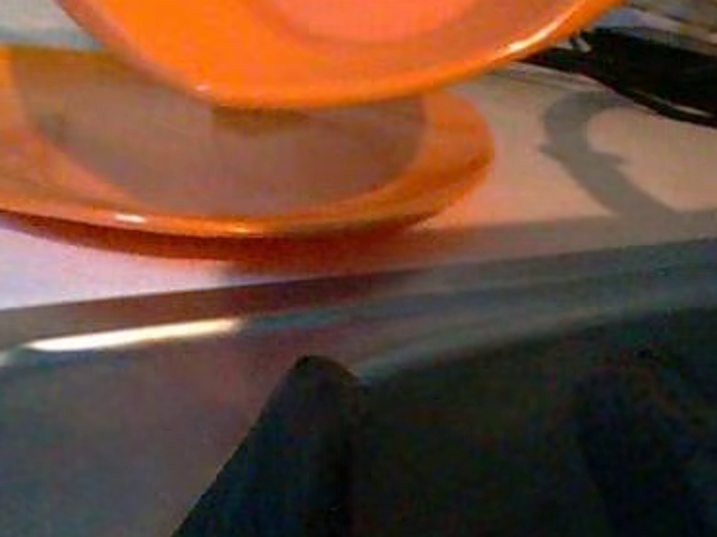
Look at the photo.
Estimate depth: point <621, 369>. No need to be exact.
approximately 91 mm

Find the depth of point <124, 497>. No need to be exact.
approximately 142 mm

Estimate, in the real 3D scene, the distance from point <621, 369> to point <43, 412>. No need to be exact.
approximately 120 mm

am i right that point <524, 207> is further from camera than point <86, 456>
Yes or no?
yes

How much greater is the camera distance to point <615, 331> than to point <43, 412>? No need to be exact.
approximately 73 mm

